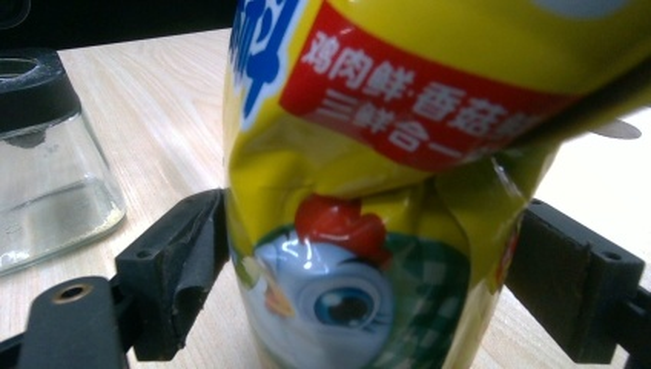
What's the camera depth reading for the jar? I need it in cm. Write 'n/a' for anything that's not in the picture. About 14.7 cm
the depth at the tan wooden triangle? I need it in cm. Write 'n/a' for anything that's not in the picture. n/a
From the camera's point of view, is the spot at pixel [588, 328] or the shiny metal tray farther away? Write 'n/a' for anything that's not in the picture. n/a
